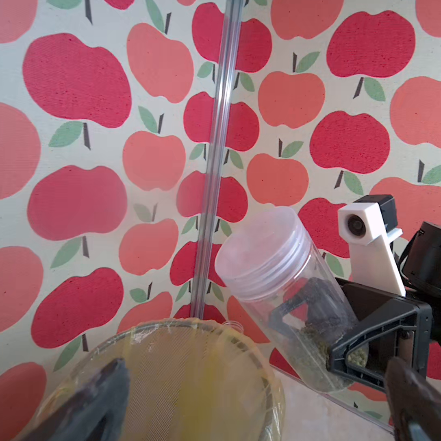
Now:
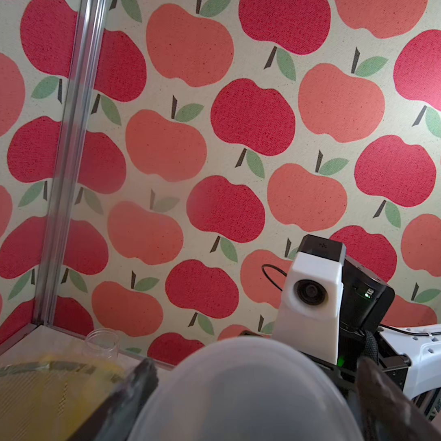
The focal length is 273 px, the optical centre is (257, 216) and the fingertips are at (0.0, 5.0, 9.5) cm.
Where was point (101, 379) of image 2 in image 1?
[226, 339]
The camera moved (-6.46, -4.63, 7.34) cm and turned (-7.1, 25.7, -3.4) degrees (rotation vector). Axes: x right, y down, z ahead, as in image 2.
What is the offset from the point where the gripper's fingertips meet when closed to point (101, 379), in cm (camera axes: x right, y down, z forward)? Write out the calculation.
Same point in image 1: (226, 339)
Lens distortion: small
Corrected for the turn = (226, 339) rotated by (7.1, -25.7, 3.4) degrees = (83, 311)
Parallax in y = 311 - 379 = -68 px
Pixels from centre = 311 - 216 = 95 px
Depth = (focal length · move down - pixels from centre · move ahead) / parallax = (273 · (-4.63) - 95 · 7.34) / (-68) = (-1263.99 - 697.3) / (-68) = -1961.29 / (-68) = 28.8 cm
Right of the camera ≈ -16.5 cm
Down from the camera ≈ 16.1 cm
From the fingertips = (right, down, depth) - fingertips = (-16.5, 16.1, 28.8) - (0.0, 5.0, 9.5) = (-16.5, 11.1, 19.3) cm
If I closed now, would that point be between the fingertips? no
